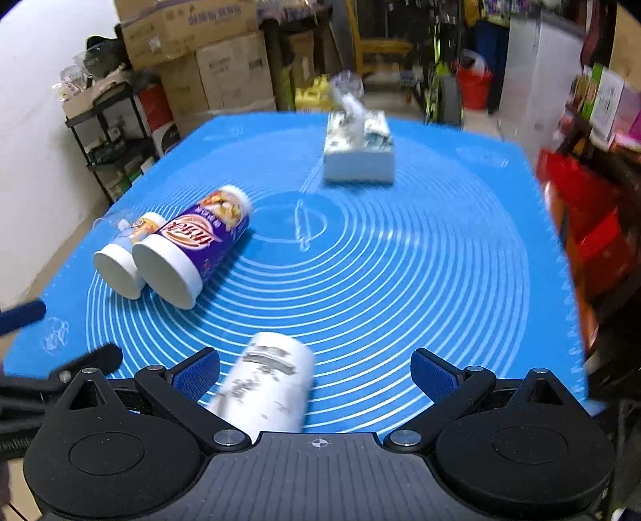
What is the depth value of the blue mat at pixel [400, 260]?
291 mm.
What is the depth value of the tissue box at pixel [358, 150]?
338 mm.
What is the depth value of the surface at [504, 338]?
226 mm.
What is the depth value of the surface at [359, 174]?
365 mm.
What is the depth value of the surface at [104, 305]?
291 mm.
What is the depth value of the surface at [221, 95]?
913 mm.
